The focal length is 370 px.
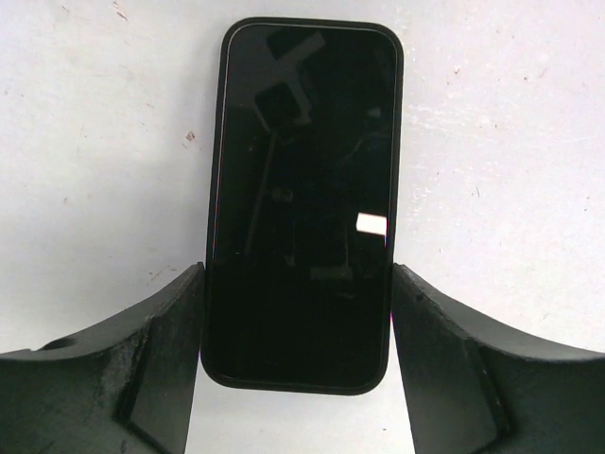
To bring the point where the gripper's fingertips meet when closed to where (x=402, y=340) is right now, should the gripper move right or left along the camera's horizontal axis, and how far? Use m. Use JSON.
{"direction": "right", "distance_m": 0.035}

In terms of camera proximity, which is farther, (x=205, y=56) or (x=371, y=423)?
(x=371, y=423)

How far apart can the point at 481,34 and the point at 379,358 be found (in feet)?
0.503

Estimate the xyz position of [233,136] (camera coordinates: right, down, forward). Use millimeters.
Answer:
(-31, -40, 158)

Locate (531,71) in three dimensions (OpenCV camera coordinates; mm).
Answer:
(105, -74, 170)

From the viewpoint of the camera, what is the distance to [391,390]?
20.2 centimetres

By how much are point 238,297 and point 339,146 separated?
0.261ft

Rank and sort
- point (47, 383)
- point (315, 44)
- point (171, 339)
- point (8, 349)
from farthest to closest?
point (8, 349) → point (315, 44) → point (171, 339) → point (47, 383)

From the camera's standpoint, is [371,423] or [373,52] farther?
[371,423]

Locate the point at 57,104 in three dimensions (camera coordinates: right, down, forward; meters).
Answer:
(-0.109, -0.055, 0.161)

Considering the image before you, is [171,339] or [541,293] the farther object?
[541,293]

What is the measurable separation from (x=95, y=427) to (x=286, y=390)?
11.1 centimetres

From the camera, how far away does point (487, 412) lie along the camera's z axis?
67mm

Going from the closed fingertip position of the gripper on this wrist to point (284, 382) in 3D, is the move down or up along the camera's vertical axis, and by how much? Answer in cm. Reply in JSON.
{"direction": "down", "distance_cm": 5.1}

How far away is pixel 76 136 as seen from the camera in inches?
6.45

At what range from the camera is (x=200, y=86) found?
16.3 cm

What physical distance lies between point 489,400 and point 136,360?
7.2 centimetres

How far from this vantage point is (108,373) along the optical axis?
0.069 meters

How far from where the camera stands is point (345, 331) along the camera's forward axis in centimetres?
16.5

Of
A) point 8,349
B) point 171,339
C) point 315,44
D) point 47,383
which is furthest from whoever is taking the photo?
point 8,349

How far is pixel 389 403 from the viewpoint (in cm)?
20.3

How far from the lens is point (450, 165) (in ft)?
0.580

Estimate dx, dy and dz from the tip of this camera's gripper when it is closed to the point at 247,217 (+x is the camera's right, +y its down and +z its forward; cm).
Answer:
(-2.4, -2.3, 1.1)

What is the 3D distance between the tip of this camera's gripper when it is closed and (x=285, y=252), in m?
0.016

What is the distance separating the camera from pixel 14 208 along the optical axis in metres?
0.169

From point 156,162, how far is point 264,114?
0.055 metres
